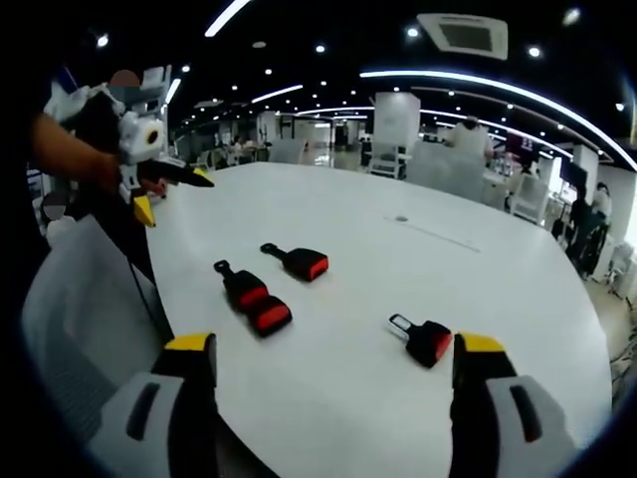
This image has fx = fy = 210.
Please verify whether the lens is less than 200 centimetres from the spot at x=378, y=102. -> No
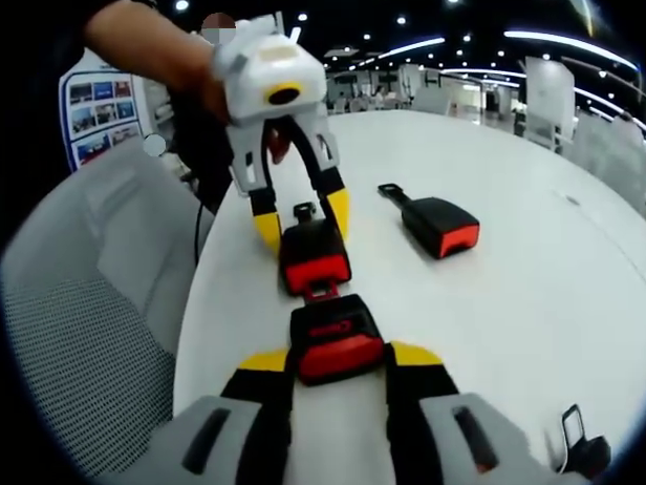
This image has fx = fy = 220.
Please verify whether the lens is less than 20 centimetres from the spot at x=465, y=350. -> Yes
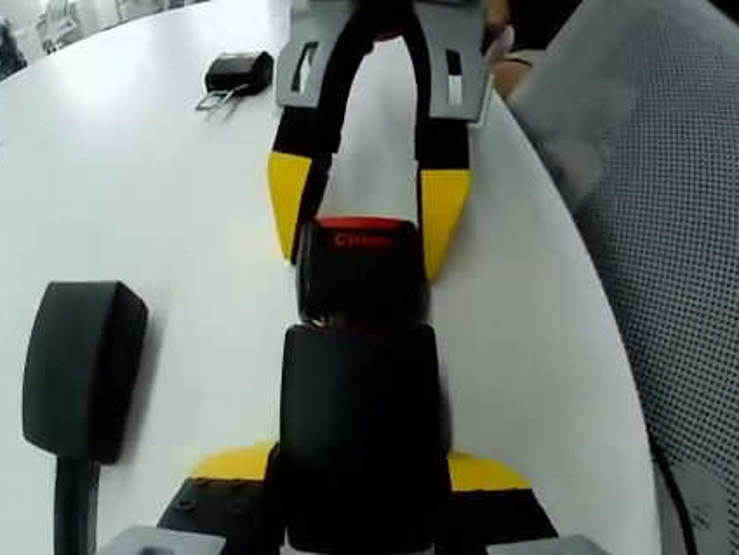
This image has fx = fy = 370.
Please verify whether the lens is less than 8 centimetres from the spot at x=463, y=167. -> No
